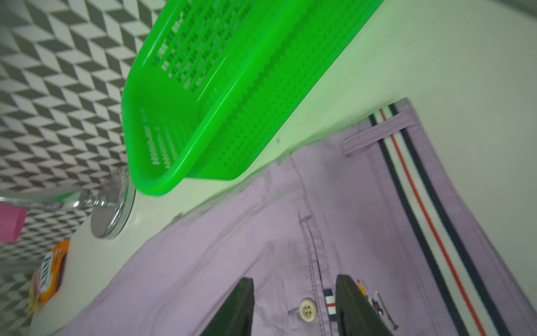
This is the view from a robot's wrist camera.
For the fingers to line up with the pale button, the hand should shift 23 mm to the right.
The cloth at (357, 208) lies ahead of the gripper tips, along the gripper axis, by 71 mm.
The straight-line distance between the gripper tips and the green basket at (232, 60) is 324 mm.
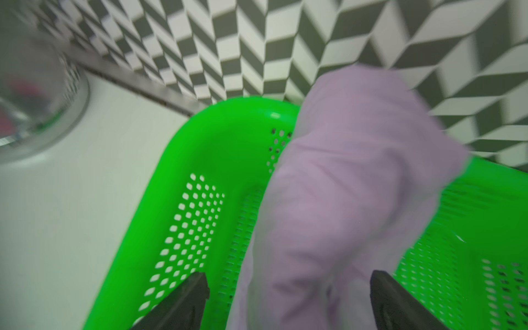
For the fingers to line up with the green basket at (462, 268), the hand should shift 234 mm to the right.
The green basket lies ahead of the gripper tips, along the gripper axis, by 93 mm.
